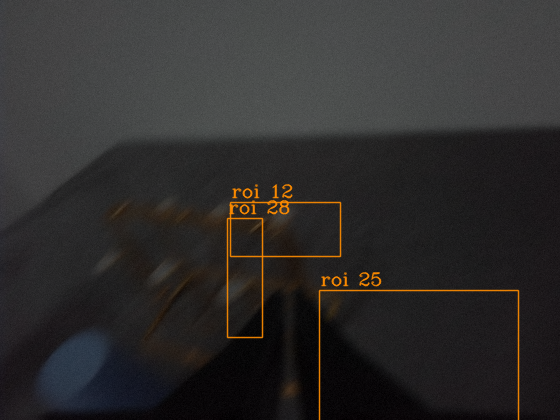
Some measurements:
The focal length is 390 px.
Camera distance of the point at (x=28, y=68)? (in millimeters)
1021 mm

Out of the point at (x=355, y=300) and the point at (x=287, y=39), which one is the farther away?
the point at (x=287, y=39)

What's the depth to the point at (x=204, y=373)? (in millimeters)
78 mm

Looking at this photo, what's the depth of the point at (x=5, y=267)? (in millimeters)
719 mm

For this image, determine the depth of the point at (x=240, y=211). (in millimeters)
674 mm

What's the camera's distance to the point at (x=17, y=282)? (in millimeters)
674 mm

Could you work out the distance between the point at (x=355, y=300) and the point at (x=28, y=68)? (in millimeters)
1044 mm

